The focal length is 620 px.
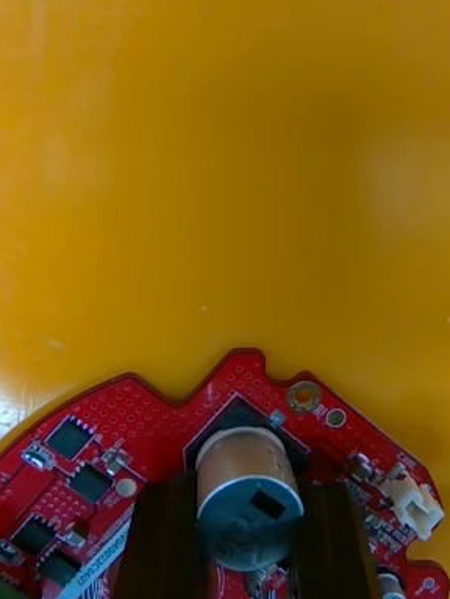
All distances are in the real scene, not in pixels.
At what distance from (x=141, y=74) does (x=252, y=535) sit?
0.232 feet

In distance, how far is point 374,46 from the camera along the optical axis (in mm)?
82

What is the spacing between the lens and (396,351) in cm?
10.8

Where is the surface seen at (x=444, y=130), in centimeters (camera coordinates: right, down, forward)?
(3.3, -2.5, 8.9)

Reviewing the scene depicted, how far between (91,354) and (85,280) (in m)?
0.01

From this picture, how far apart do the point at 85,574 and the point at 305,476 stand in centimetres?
4.3

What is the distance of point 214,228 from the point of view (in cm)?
9.3

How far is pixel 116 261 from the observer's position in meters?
0.09

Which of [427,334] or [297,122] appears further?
[427,334]

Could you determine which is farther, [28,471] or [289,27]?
[28,471]

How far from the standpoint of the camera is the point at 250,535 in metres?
0.10

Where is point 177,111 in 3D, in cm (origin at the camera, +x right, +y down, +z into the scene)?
(-0.7, -2.6, 8.4)

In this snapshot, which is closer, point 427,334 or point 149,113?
point 149,113

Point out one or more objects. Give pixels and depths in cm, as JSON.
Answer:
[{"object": "grey-topped cylinder", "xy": [246, 518], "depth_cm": 9.8}]

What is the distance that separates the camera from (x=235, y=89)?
8.3 centimetres

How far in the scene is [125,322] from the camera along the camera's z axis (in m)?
0.10

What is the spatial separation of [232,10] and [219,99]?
12mm

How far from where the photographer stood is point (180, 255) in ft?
0.31
